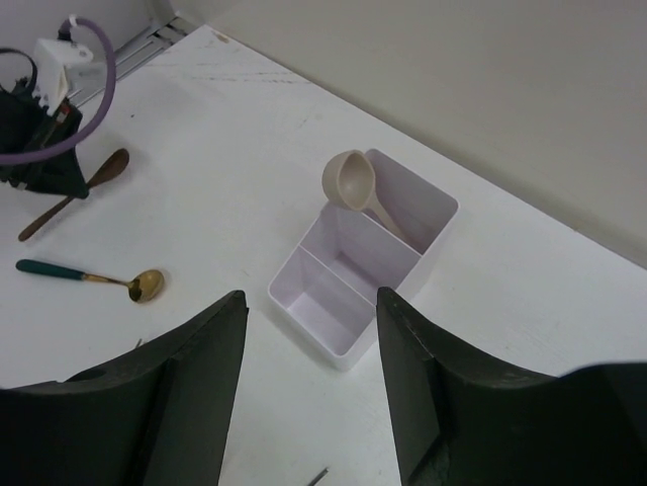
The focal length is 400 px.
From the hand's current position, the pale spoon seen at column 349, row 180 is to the right.
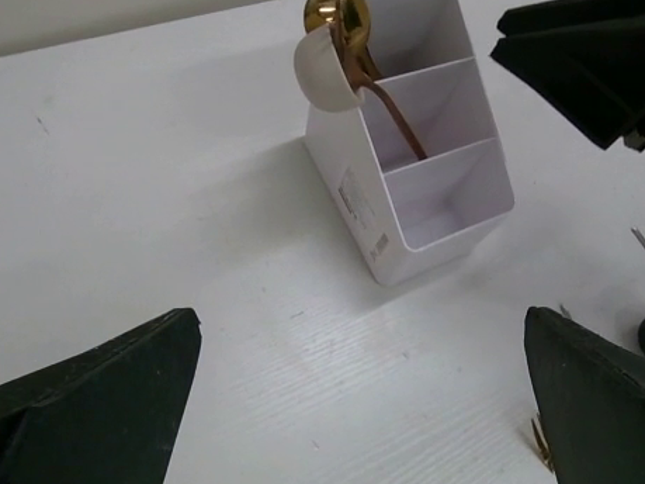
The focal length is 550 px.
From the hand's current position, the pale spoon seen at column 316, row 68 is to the left.
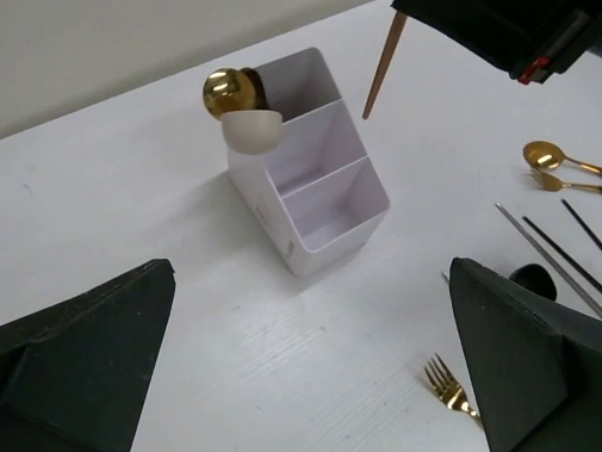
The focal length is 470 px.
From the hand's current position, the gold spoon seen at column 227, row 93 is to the left.
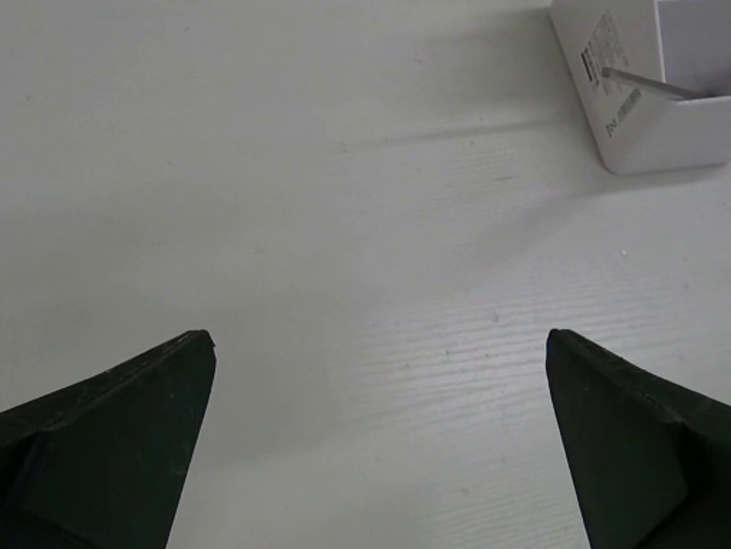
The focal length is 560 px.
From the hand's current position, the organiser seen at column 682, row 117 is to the right.
